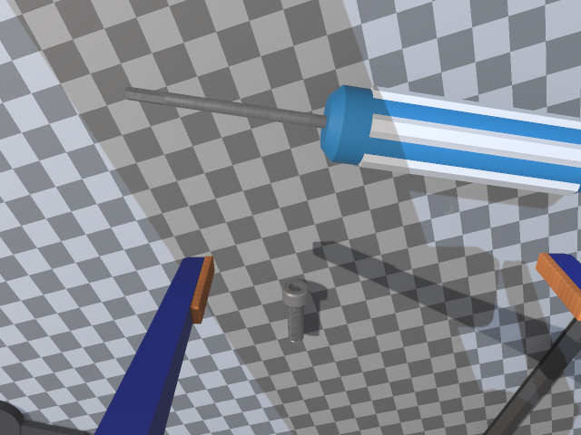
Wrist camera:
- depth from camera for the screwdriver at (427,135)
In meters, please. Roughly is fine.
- 0.11 meters
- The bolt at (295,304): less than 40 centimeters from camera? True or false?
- True
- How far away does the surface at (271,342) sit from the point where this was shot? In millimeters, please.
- 174 millimeters
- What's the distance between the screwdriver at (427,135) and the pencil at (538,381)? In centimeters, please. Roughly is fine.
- 12 centimeters
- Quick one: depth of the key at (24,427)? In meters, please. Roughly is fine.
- 0.19 meters
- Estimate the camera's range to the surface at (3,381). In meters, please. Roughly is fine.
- 0.18 meters
